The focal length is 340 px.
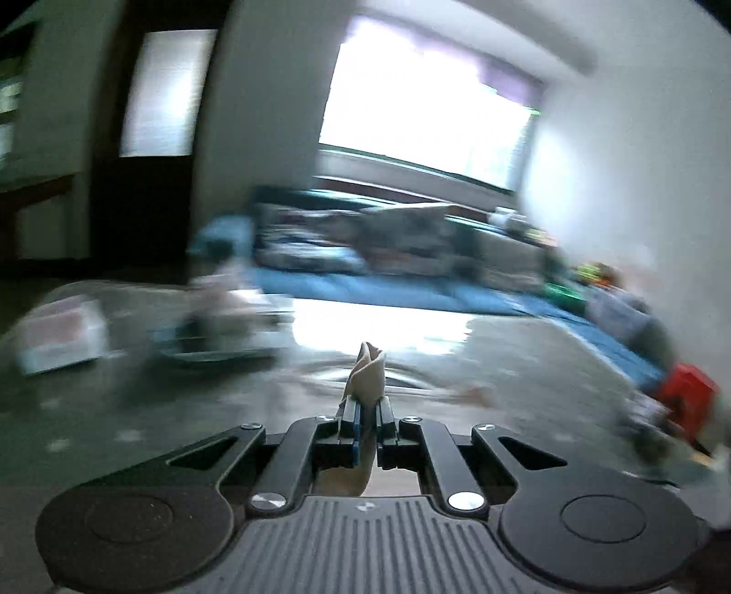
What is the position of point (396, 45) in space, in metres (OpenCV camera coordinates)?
(0.258, -2.453, 2.245)

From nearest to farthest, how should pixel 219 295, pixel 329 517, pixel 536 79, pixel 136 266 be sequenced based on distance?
pixel 329 517 < pixel 219 295 < pixel 136 266 < pixel 536 79

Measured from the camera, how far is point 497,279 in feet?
7.445

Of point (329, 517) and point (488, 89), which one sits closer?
point (329, 517)

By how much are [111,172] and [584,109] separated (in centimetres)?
390.7

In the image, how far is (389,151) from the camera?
274.9 centimetres

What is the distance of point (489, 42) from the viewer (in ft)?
7.094

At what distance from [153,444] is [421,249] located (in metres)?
2.032

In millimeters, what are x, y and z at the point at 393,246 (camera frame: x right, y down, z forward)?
(163, -470, 2090)

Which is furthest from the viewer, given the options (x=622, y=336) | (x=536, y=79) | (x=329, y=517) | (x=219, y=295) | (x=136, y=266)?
(x=536, y=79)

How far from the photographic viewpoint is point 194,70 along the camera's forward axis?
1.672 metres

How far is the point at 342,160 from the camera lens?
251.1 cm

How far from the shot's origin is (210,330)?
0.437 metres

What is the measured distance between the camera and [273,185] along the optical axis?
1948mm

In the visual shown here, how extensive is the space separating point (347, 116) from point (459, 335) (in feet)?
8.544

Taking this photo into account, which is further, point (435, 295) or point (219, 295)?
point (435, 295)

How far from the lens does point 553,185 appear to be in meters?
2.654

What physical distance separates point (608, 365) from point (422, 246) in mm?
1596

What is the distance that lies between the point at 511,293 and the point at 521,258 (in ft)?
1.228

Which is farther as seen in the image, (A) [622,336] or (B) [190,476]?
(A) [622,336]

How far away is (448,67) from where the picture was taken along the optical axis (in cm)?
241.8

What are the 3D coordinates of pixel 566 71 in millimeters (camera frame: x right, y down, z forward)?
(1859, -2343, 2087)

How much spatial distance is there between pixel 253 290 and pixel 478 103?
10.632 feet
